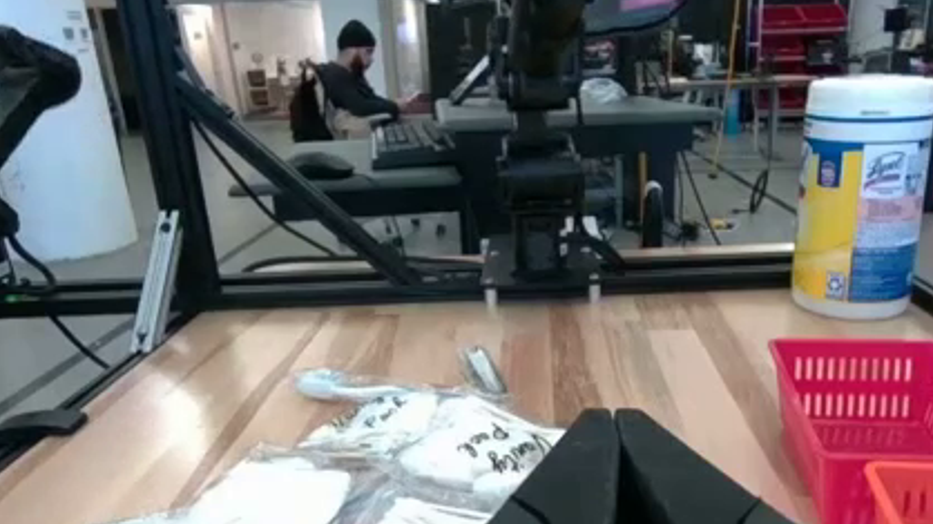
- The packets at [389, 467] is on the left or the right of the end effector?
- Left
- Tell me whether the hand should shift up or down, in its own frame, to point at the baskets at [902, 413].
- Down
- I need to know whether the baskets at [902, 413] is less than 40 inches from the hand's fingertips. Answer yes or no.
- Yes
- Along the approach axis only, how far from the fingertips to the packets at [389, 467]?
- 24.1 centimeters
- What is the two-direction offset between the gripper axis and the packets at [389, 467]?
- Left: 9.5 centimeters, down: 15.8 centimeters
